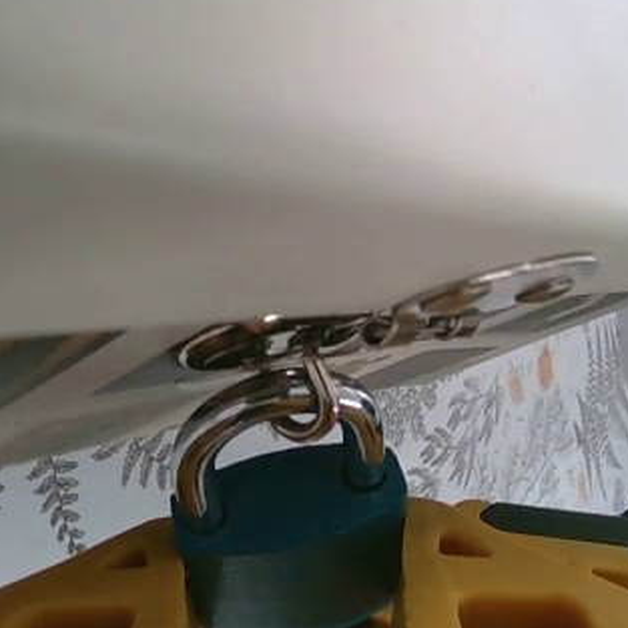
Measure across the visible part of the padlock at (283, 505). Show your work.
Physical size ~ 2.5 cm
Edge pixels: (175, 521), (406, 488)
Size in pixels = sqrt((406 - 175)**2 + (521 - 488)**2) = 233 px
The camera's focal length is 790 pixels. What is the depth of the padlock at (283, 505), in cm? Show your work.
Depth = focal length * physical size / size in pixels = 790 * 2.5 / 233 = 8.5 cm
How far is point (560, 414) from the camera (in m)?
0.430
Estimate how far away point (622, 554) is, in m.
0.124
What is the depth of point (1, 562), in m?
0.158
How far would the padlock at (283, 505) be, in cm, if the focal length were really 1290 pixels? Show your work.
Depth = focal length * physical size / size in pixels = 1290 * 2.5 / 233 = 13.8 cm
